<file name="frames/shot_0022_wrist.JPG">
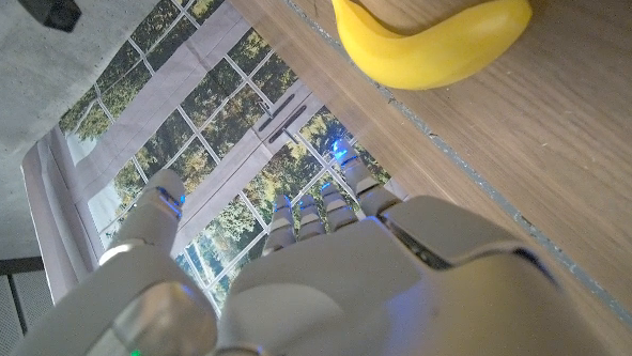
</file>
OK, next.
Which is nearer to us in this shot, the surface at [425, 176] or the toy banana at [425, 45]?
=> The toy banana at [425, 45], it seems.
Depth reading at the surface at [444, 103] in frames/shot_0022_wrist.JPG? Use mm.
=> The camera is 216 mm from the surface at [444, 103] in frames/shot_0022_wrist.JPG.
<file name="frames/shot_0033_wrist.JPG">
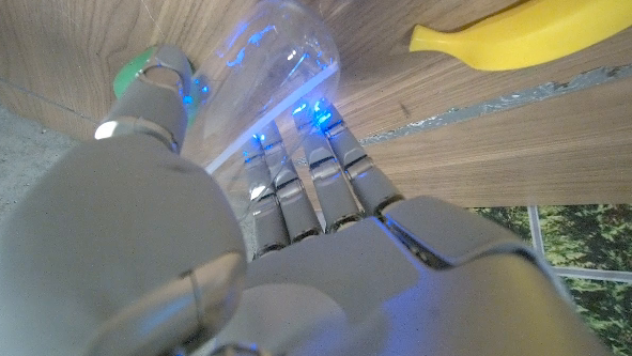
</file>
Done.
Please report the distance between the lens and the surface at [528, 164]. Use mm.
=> Looks like 299 mm.
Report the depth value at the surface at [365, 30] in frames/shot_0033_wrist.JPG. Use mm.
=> Around 188 mm.
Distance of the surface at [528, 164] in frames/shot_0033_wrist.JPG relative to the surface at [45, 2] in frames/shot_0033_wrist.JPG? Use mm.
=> I'd say 545 mm.
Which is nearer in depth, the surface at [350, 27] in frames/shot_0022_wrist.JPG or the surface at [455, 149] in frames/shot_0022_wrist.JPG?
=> The surface at [350, 27] in frames/shot_0022_wrist.JPG is nearer the lens.
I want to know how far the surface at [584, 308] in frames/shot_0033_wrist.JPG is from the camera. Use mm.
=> Roughly 325 mm.
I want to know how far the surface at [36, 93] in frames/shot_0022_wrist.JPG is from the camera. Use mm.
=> It's roughly 733 mm from the lens.
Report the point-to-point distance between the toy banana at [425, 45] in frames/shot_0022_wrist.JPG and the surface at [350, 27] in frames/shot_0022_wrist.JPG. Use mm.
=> About 90 mm.
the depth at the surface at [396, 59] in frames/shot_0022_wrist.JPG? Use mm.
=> Maybe 176 mm.
